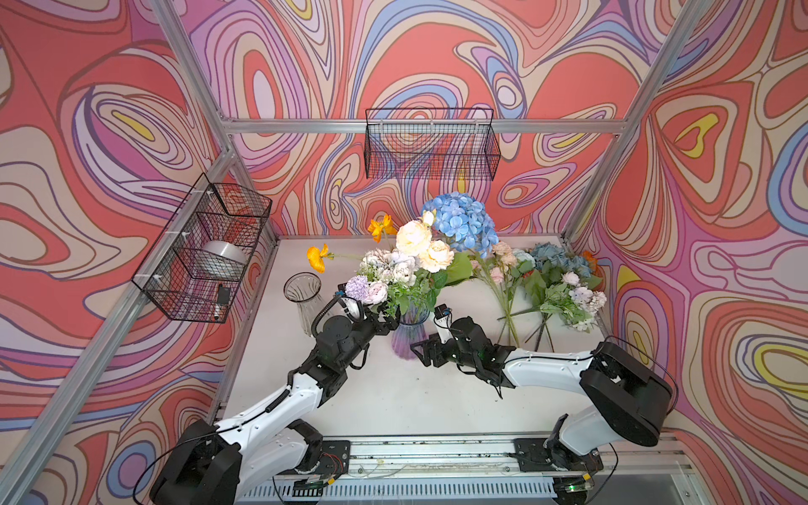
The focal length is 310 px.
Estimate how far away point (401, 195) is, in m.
1.148
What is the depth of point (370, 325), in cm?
69.8
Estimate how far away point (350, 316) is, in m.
0.690
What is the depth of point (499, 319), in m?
0.996
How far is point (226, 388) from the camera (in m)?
0.882
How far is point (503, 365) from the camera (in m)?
0.626
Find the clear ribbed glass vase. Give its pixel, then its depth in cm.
(304, 288), 85.2 cm
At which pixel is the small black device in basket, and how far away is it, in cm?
(224, 292), 74.6 cm
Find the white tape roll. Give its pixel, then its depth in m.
(224, 248), 0.755 m
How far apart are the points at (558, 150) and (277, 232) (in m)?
1.085
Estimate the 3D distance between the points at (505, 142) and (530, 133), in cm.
7.8
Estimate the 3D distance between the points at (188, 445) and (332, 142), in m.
0.860
